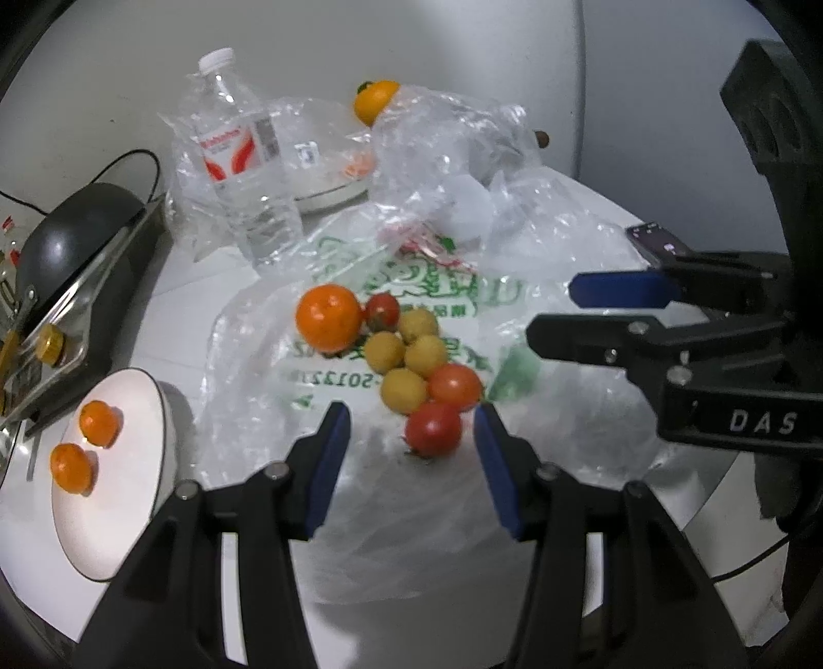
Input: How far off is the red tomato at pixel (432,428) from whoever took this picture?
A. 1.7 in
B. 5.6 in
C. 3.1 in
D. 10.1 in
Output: B
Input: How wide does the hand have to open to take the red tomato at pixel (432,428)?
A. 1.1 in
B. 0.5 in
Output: A
